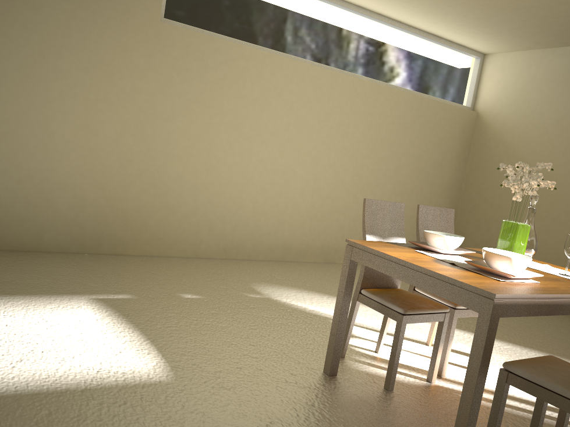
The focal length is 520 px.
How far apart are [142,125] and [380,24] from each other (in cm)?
312

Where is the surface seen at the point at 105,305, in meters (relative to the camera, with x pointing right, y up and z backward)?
(-1.21, -0.62, -3.49)

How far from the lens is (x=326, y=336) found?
361 centimetres

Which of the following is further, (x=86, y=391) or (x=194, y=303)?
(x=194, y=303)

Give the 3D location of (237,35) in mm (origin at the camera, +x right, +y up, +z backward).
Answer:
(-477, 1802, -5233)

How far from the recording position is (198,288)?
4264 millimetres

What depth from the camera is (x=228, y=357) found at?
9.76 ft

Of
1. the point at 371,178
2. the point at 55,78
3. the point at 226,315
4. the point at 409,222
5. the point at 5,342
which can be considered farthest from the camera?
the point at 409,222

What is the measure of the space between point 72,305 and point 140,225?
1653mm

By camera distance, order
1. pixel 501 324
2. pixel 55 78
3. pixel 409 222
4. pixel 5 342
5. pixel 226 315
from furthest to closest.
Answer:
pixel 409 222
pixel 501 324
pixel 55 78
pixel 226 315
pixel 5 342

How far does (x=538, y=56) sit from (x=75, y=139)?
5.44 metres

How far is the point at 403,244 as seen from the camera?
3.08 meters

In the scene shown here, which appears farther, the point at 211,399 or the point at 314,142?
the point at 314,142

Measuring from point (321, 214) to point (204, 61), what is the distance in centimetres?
216

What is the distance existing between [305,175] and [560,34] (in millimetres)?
3197

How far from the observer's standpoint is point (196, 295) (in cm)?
407

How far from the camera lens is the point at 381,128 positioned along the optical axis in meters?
6.24

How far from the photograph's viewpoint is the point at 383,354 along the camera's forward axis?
3.44 meters

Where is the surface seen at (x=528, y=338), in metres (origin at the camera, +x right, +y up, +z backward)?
(2.09, -1.07, -4.41)

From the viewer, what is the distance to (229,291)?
4.33 m

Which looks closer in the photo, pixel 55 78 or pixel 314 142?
pixel 55 78

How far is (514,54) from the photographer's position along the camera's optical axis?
6.64 metres

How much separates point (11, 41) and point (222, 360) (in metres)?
3.14
